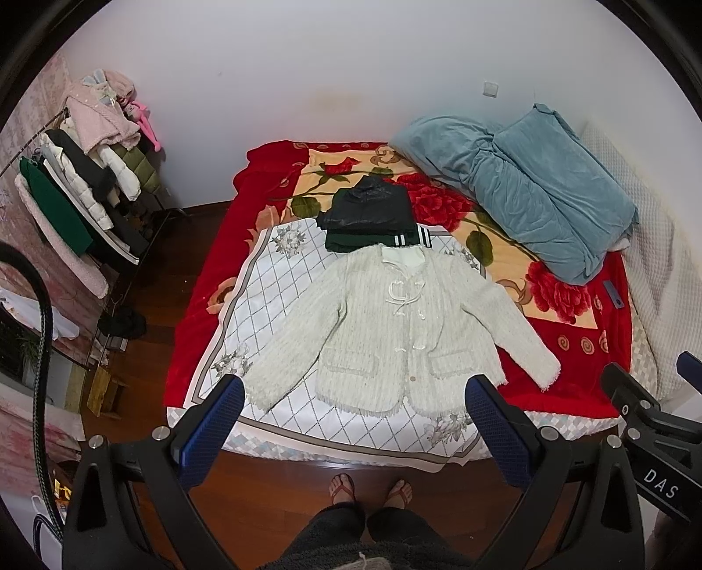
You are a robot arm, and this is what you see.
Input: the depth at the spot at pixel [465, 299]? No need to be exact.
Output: about 0.79 m
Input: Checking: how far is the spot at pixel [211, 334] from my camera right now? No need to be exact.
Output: about 0.75 m
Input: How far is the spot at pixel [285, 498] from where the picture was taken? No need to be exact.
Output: about 0.85 m
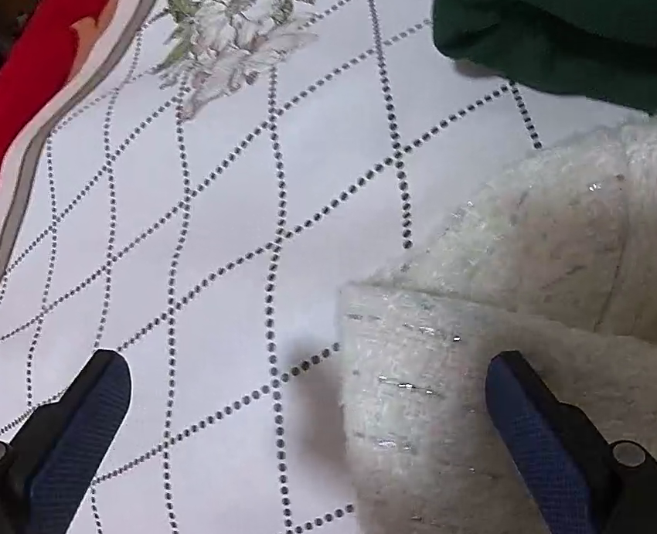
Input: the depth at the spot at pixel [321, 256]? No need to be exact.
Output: about 0.20 m
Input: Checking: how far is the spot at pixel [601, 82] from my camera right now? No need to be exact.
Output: about 0.16 m
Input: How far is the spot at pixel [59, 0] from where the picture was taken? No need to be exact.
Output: about 0.38 m
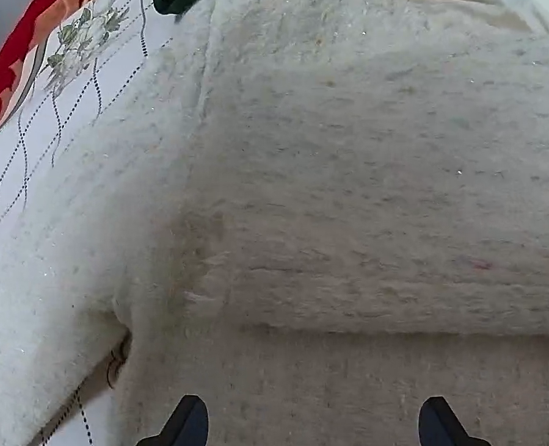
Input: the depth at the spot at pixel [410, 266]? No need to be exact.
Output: about 0.12 m
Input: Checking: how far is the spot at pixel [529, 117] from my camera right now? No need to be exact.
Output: about 0.12 m
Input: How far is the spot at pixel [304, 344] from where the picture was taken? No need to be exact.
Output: about 0.12 m
